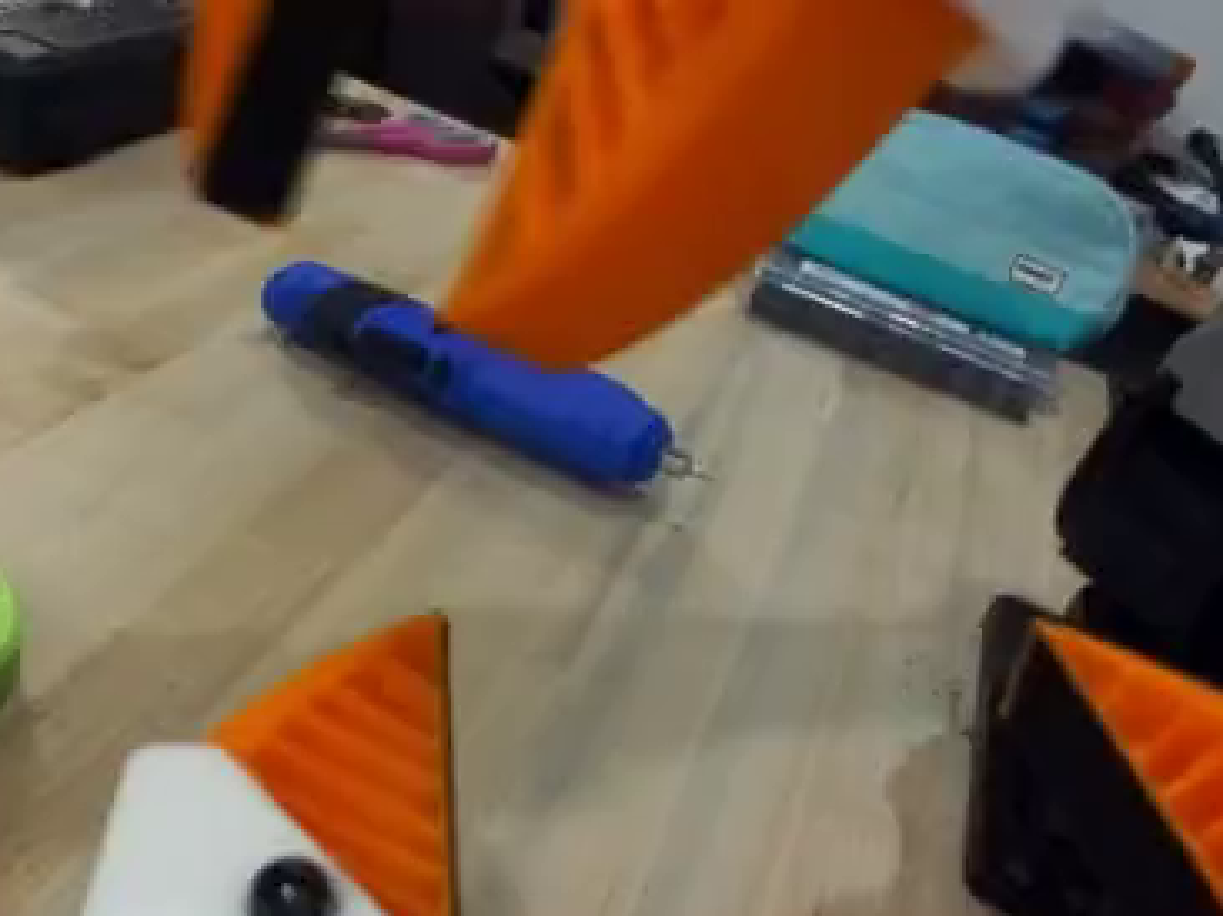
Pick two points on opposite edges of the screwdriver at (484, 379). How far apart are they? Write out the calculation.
Real size ~ 22.6 cm
Opposite edges: (269, 283), (697, 474)
Size in the image = sqrt((697 - 269)**2 + (474 - 283)**2) = 469 px
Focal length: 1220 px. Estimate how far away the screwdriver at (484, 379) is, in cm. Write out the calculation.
Distance from the camera = focal length * real size / size in the image = 1220 * 22.6 / 469 = 58.8 cm
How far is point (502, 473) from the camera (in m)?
0.552
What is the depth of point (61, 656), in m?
0.391
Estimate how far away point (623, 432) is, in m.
0.535
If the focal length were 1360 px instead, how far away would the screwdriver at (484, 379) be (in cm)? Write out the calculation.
Distance from the camera = focal length * real size / size in the image = 1360 * 22.6 / 469 = 65.5 cm
